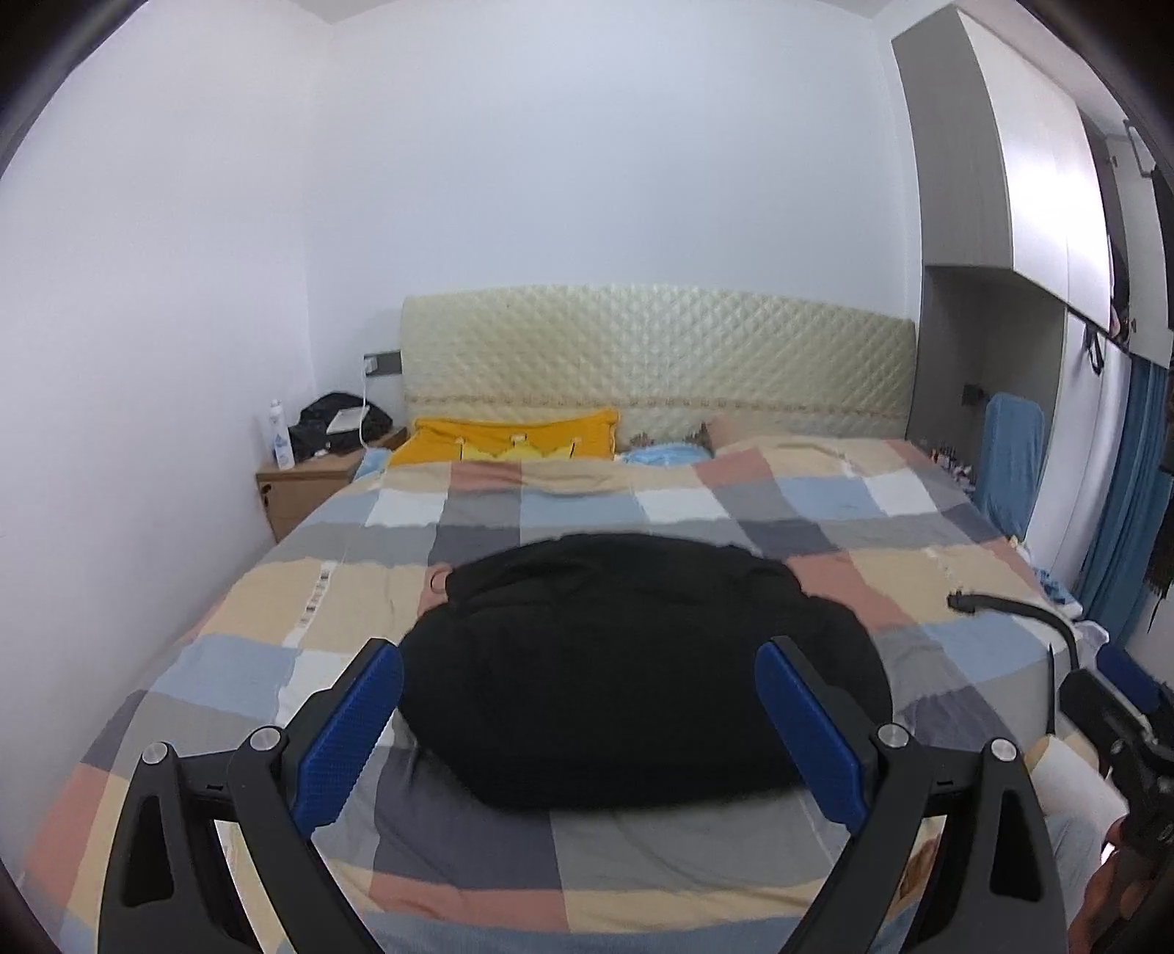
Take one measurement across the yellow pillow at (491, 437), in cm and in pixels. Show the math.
Physical size ≈ 61.8 cm
Opposite edges: (406, 441), (615, 433)
Size in the image = √((615 - 406)² + (441 - 433)²) = 209 px
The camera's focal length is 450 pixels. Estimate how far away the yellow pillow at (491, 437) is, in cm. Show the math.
Distance from the camera = focal length × physical size / size in the image = 450 × 61.8 / 209 = 133.1 cm
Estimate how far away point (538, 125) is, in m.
1.094
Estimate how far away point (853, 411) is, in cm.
130.2
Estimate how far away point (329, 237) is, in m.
1.280
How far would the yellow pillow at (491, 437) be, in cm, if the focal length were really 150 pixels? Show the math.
Distance from the camera = focal length × physical size / size in the image = 150 × 61.8 / 209 = 44.4 cm
